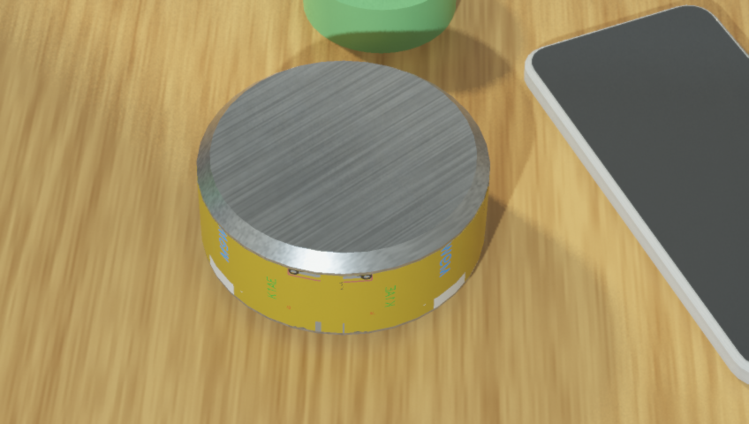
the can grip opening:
8.2 cm.
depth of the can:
52.1 cm.
